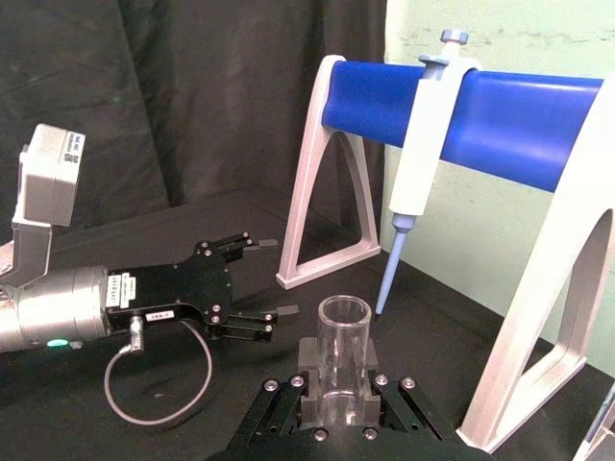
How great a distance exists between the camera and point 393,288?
0.497 metres

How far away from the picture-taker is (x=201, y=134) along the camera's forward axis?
0.710 m

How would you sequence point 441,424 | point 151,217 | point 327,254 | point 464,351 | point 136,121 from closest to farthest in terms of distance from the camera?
point 441,424 < point 464,351 < point 327,254 < point 136,121 < point 151,217

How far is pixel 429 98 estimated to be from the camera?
0.270 m

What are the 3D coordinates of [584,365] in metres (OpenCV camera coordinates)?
(0.279, 0.135, 0.376)

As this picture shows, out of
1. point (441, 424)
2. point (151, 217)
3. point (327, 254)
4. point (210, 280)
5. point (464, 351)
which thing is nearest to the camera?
point (441, 424)

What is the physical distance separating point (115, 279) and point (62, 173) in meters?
0.132

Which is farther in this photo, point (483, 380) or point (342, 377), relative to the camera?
point (483, 380)

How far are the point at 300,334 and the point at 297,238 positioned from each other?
119mm

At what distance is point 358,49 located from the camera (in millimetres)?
747

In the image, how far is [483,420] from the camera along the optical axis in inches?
11.06

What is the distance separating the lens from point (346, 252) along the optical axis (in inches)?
21.94

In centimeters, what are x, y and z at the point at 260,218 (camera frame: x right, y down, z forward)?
(-8.2, -2.3, 67.8)

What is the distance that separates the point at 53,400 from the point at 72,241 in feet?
1.093

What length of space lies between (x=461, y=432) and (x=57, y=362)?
392mm

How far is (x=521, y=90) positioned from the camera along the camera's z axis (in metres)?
0.250

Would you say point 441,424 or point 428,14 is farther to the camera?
point 428,14

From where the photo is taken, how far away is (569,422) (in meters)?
0.324

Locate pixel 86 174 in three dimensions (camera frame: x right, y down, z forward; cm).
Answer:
(-36.8, -9.5, 62.7)

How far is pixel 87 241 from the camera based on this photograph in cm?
61.3

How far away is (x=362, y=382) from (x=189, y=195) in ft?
2.205

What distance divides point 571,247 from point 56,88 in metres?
0.659

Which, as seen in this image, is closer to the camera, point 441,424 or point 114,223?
point 441,424
